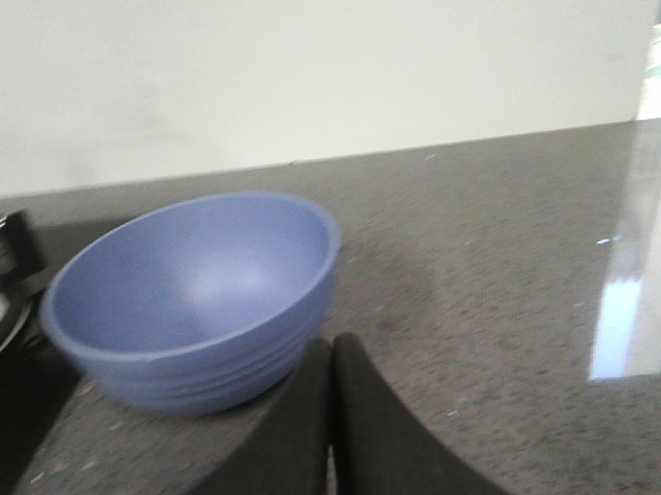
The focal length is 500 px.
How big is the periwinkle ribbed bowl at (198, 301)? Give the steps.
Physical size ≈ 12.5 cm
Opposite edges: (64, 351), (336, 261)
Size in pixels = √((336 - 64)² + (351 - 261)²) = 287 px
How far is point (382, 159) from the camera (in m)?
0.535
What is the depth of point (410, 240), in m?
0.392
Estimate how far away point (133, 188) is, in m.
0.553
